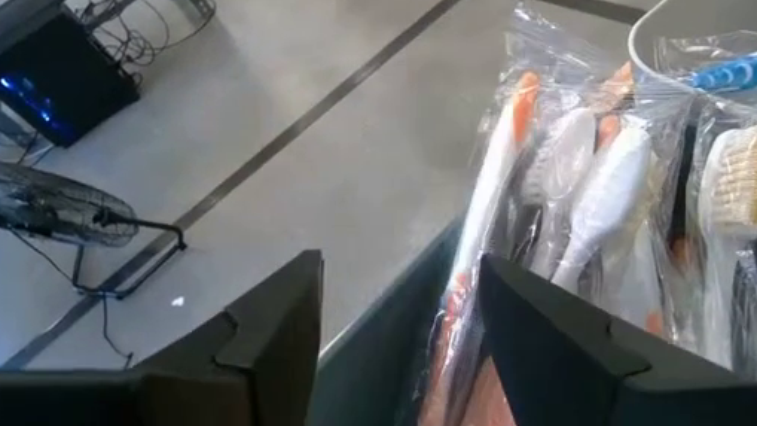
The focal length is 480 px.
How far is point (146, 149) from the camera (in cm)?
207.0
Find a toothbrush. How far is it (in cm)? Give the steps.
Position in the image: (611, 188)
Edges: (579, 196), (623, 220)
Apparent size = sqrt((623 - 579)^2 + (220 - 196)^2) = 50 px
Real size ≈ 1.2 cm
Depth = focal length * real size / apparent size = 480 * 1.2 / 50 = 11.5 cm
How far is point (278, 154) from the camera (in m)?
1.730
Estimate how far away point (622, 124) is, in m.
0.131
